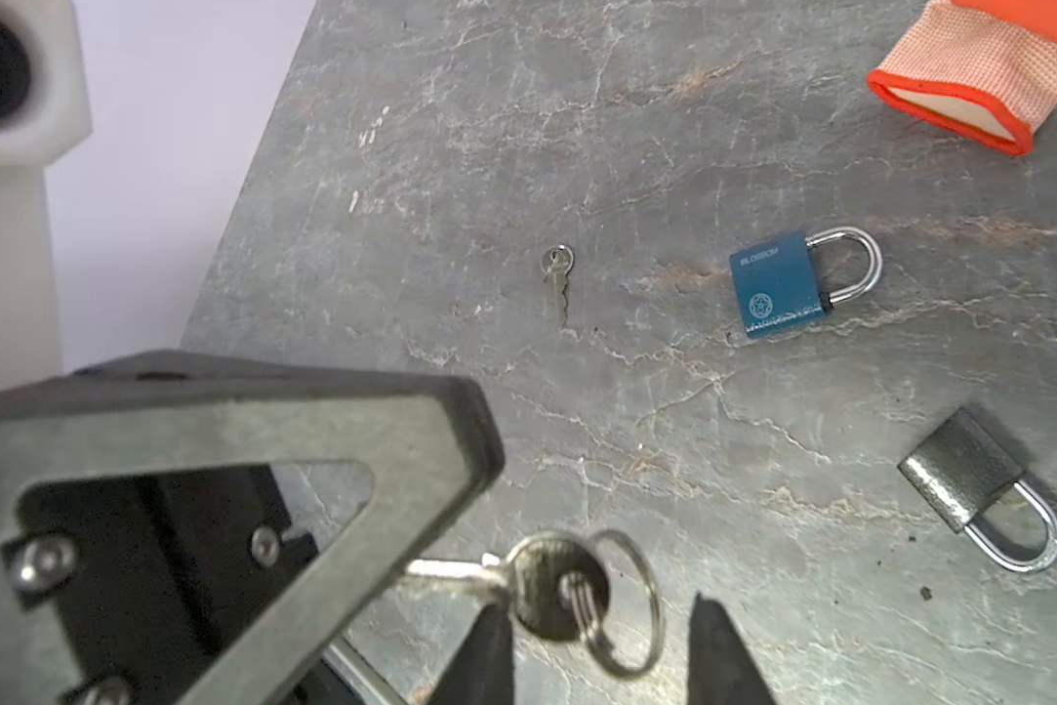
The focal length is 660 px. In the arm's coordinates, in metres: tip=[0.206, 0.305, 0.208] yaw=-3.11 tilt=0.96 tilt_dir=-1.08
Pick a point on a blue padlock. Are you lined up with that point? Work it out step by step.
Blue padlock: at (786, 298)
Spot straight below the gripper: (590, 637)
Offset right in the image ≈ -0.017 m, after correcting for the viewing angle (in raw pixels, the point is right of the landing spot)
Offset up in the image ≈ 0.099 m
Image right, in the arm's axes = (cos(yaw), sin(yaw)) = (cos(-3.11), sin(-3.11)) = (-1.000, -0.032)
Image up, in the arm's axes = (-sin(yaw), cos(yaw)) = (0.032, -1.000)
Move = offset right × image right + offset up × image up = -0.017 × (-1.000, -0.032) + 0.099 × (0.032, -1.000) = (0.020, -0.098) m
New position = tip + move = (0.206, 0.305) + (0.020, -0.098) = (0.226, 0.207) m
Length of the move = √(0.020² + (-0.098)²) = 0.100 m
Lined up (within 0.02 m)? 0.100 ≥ 0.02, so no
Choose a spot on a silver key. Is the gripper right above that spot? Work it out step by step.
Silver key: at (558, 262)
Spot straight below the gripper: (590, 637)
Offset right in the image ≈ -0.145 m
Offset up in the image ≈ 0.144 m
Image right, in the arm's axes = (cos(yaw), sin(yaw)) = (cos(-3.11), sin(-3.11)) = (-1.000, -0.032)
Image up, in the arm's axes = (-sin(yaw), cos(yaw)) = (0.032, -1.000)
Move = offset right × image right + offset up × image up = -0.145 × (-1.000, -0.032) + 0.144 × (0.032, -1.000) = (0.150, -0.139) m
New position = tip + move = (0.206, 0.305) + (0.150, -0.139) = (0.356, 0.166) m
Length of the move = √(0.150² + (-0.139)²) = 0.205 m
Lined up (within 0.02 m)? 0.205 ≥ 0.02, so no
